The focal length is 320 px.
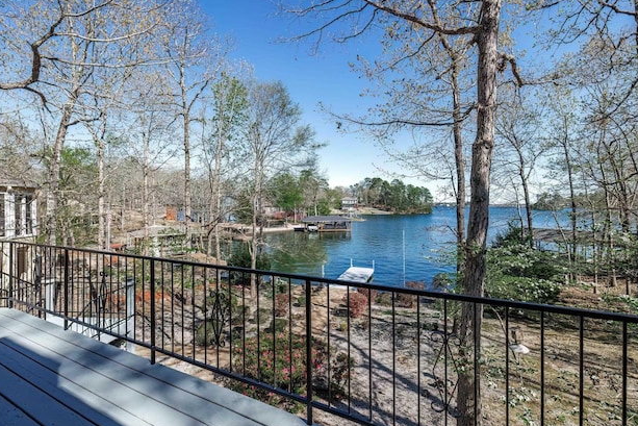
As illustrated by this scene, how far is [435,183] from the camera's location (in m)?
7.60

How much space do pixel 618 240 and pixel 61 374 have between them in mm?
6097

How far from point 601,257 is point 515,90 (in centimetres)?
293

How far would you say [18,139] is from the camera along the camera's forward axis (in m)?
6.82

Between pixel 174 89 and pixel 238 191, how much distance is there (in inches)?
166

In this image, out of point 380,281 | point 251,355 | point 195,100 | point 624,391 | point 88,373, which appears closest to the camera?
point 624,391

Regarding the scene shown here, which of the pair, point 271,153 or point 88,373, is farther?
point 271,153

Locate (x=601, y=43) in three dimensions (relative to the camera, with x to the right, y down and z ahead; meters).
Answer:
(5.27, -3.17, 5.89)

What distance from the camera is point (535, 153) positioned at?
10.8 metres

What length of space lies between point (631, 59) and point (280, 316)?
32.1 ft

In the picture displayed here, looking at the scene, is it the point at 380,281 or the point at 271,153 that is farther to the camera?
the point at 380,281

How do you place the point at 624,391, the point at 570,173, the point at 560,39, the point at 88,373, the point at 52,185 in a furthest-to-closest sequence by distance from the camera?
the point at 570,173, the point at 52,185, the point at 560,39, the point at 88,373, the point at 624,391

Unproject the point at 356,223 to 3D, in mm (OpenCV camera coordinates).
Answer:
(5833, 1588, 49717)

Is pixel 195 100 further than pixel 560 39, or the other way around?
pixel 195 100

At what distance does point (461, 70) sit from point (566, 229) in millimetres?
4796

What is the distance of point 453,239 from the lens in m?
8.32

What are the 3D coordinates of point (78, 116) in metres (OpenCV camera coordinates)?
(-4.40, -1.78, 5.94)

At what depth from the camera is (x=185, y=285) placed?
25.7ft

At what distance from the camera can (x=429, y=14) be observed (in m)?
5.16

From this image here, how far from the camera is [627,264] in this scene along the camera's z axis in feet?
14.2

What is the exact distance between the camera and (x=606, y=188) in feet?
23.6

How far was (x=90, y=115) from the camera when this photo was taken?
6130 mm

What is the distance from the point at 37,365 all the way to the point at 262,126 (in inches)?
455
